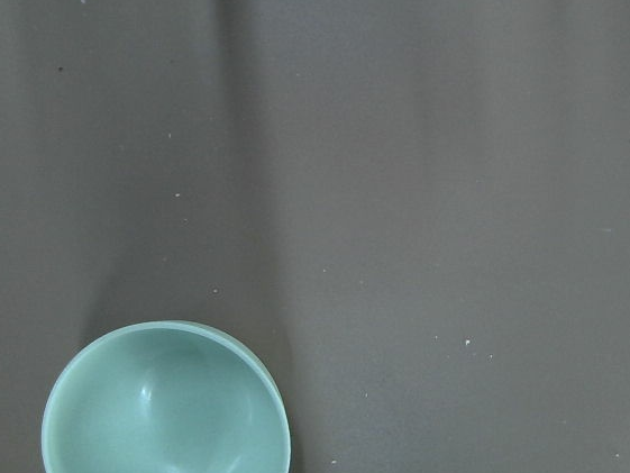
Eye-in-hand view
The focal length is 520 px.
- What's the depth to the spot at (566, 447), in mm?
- 324 millimetres
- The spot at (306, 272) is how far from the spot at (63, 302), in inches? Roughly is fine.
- 6 inches
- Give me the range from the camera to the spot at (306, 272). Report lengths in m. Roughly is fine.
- 0.32 metres
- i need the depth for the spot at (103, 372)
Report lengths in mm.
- 305 millimetres
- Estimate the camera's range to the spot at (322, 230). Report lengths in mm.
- 321 millimetres
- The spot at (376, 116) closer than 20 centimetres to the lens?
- no
